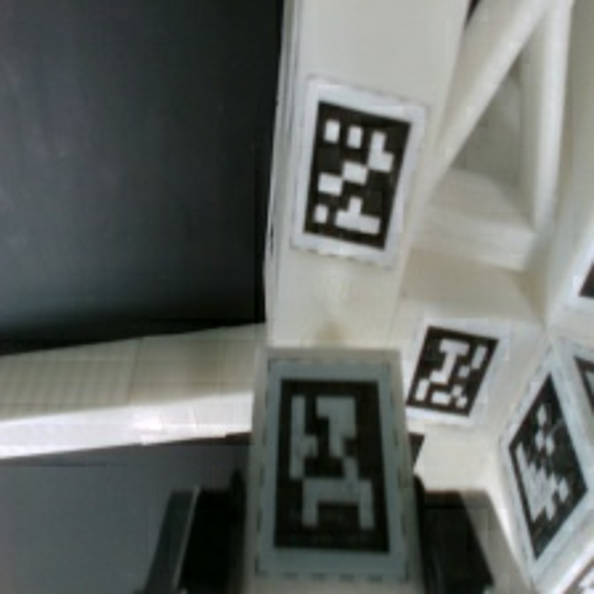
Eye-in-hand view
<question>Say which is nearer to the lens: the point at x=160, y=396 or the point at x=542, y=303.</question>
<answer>the point at x=542, y=303</answer>
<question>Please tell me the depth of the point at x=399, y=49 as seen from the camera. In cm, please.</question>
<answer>roughly 8.4 centimeters</answer>
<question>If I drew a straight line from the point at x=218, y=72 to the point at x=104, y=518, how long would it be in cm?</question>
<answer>roughly 25.3 centimeters</answer>
